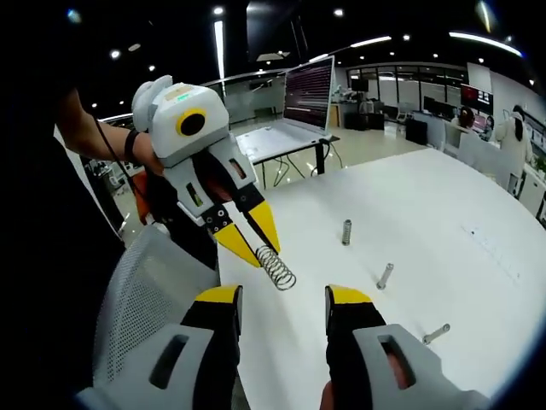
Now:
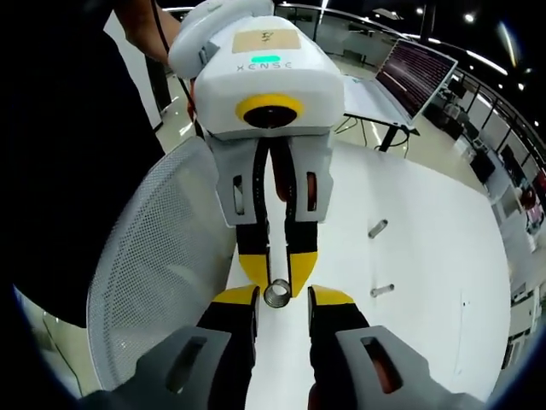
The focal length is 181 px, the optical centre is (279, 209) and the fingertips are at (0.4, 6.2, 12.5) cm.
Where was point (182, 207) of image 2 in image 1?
[158, 296]
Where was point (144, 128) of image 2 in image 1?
[105, 231]
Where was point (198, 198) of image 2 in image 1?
[169, 283]
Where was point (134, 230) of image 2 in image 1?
[118, 319]
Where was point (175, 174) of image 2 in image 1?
[141, 264]
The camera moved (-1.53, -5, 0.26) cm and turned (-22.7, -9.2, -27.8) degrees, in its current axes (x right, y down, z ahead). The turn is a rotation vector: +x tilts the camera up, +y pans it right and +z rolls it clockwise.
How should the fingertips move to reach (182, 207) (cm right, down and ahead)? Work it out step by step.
Match in image 1: (158, 296)
Lens distortion: too large to triangulate
Depth by eye: about 23.8 cm
Right of the camera: about -14.3 cm
Down from the camera: about -0.2 cm
From the fingertips = (right, down, depth) - fingertips = (-14.3, -0.2, 23.8) - (0.4, 6.2, 12.5) = (-14.7, -6.4, 11.3) cm
Is that point where the fingertips would close? no
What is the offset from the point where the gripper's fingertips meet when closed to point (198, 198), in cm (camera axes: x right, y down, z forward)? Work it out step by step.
Match in image 1: (169, 283)
Lens distortion: too large to triangulate
Depth by eye: about 26.2 cm
Right of the camera: about -12.7 cm
Down from the camera: about -1.6 cm
From the fingertips = (right, down, depth) - fingertips = (-12.7, -1.6, 26.2) - (0.4, 6.2, 12.5) = (-13.1, -7.8, 13.7) cm
Is that point where the fingertips would close? no
